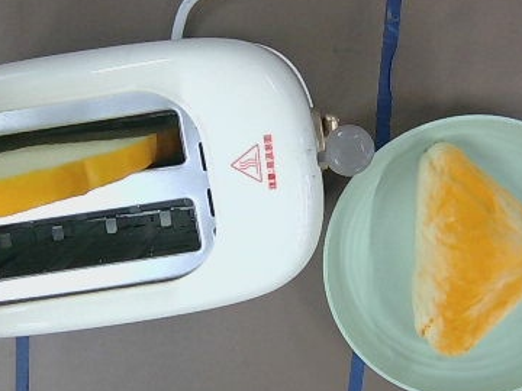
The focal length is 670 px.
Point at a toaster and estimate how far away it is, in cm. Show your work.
Pixel: (215, 226)
Edge pixels: (70, 54), (109, 324)
Span in pixels = √((109 − 70)² + (324 − 54)²) = 273 px
Physical span ≈ 12.7 cm
Distance from the camera = focal length × physical span ÷ span in pixels = 670 × 12.7 ÷ 273 = 31.2 cm
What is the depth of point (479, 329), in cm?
45.0
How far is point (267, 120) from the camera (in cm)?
30.0
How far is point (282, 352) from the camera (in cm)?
48.6
